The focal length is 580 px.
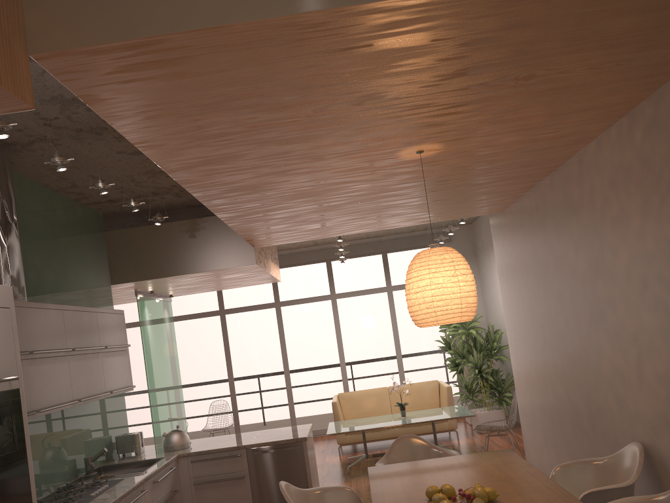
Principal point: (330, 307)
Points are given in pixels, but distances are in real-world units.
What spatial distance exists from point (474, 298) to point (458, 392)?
6.44m

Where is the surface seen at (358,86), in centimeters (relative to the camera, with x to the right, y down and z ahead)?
(12, -91, 239)

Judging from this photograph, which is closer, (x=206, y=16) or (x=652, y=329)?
(x=206, y=16)

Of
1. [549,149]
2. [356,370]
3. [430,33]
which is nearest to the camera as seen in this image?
[430,33]

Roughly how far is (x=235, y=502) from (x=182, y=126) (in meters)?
3.75

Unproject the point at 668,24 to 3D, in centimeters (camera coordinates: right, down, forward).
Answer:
(129, -108, 221)

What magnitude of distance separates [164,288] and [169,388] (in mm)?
1429

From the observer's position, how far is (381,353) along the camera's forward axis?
10.4m

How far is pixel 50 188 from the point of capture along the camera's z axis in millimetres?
5068

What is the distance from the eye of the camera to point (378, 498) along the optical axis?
3.37 m

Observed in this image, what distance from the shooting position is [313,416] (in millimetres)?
10361

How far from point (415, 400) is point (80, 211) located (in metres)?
5.62

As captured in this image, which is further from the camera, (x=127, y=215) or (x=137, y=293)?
(x=137, y=293)

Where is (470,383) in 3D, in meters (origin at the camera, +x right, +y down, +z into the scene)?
(2.27, 1.24, 9.42)

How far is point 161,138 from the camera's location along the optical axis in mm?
2653

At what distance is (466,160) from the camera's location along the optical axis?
12.4 ft

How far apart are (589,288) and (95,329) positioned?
381 centimetres

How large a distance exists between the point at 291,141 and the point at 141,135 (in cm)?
74

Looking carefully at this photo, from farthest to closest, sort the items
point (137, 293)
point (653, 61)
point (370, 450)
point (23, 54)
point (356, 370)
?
1. point (356, 370)
2. point (370, 450)
3. point (137, 293)
4. point (653, 61)
5. point (23, 54)

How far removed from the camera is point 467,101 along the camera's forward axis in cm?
272

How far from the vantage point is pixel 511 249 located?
227 inches

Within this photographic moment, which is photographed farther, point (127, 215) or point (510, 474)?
point (127, 215)

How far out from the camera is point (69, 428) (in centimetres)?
482
